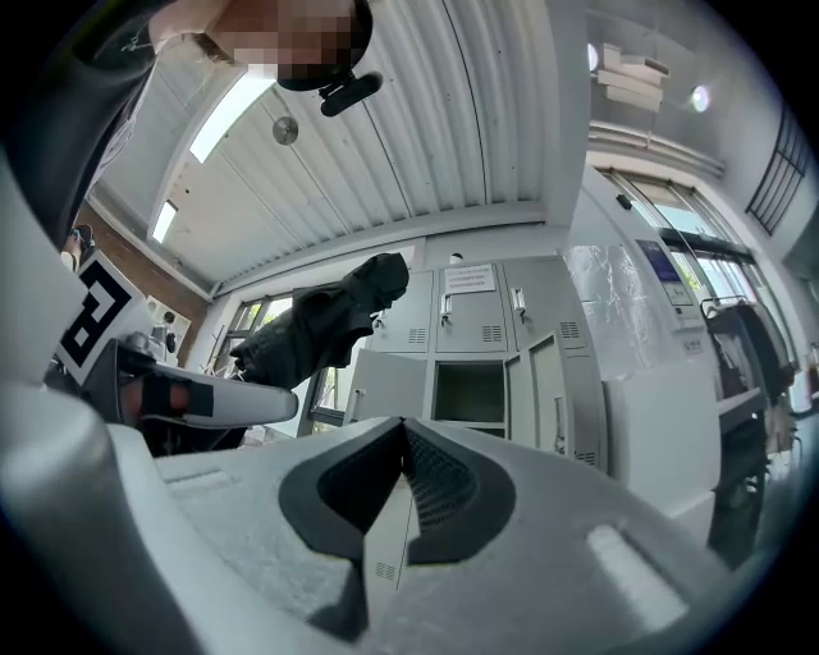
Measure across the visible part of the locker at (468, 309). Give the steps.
Actual size ≈ 25.1 cm
Opposite edges: (438, 311), (502, 308)
Size in the image = √((502 − 438)² + (311 − 308)²) = 64 px
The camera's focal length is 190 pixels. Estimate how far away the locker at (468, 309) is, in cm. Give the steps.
Depth = focal length × actual size ÷ size in the image = 190 × 25.1 ÷ 64 = 74.5 cm
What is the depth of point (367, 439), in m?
0.077
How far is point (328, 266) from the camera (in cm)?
204.5
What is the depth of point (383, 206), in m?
1.676
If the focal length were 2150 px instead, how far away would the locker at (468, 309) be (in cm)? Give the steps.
Depth = focal length × actual size ÷ size in the image = 2150 × 25.1 ÷ 64 = 843.2 cm
